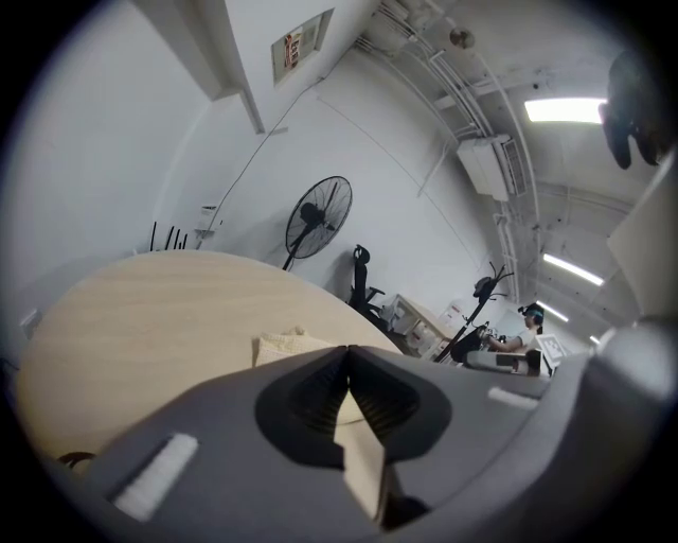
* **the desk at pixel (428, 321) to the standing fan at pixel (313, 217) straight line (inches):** 69.6
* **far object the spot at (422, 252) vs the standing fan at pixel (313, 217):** spot at (422, 252)
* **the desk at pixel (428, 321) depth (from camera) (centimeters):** 178.6
